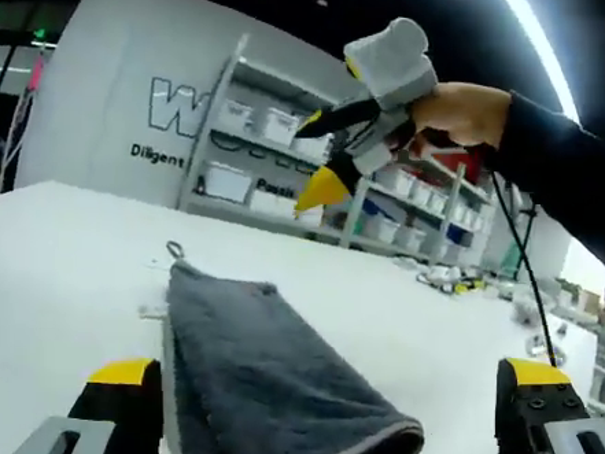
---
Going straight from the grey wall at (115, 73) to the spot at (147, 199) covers 123.1 centimetres.
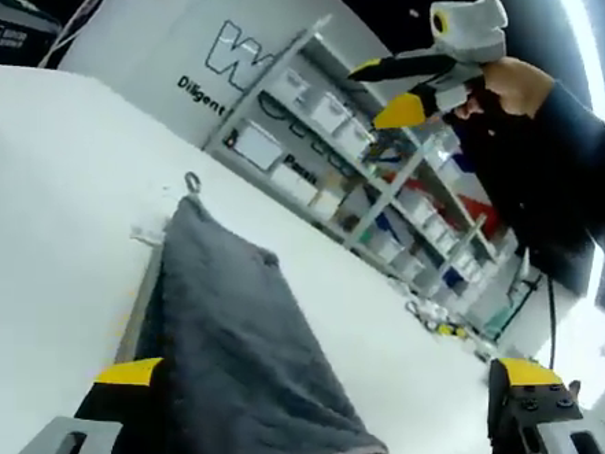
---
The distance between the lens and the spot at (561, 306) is 339.4 centimetres.
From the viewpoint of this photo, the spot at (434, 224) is 304.7 centimetres away.
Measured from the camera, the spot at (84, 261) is 18.1 centimetres away.
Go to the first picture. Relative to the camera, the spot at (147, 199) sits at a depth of 235.1 centimetres.
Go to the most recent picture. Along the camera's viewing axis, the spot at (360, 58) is 251.1 centimetres out.
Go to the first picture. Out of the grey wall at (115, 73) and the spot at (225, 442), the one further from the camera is the grey wall at (115, 73).
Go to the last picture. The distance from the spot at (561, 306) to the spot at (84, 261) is 579.8 centimetres.
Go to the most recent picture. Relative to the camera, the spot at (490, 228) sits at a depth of 387.1 centimetres.
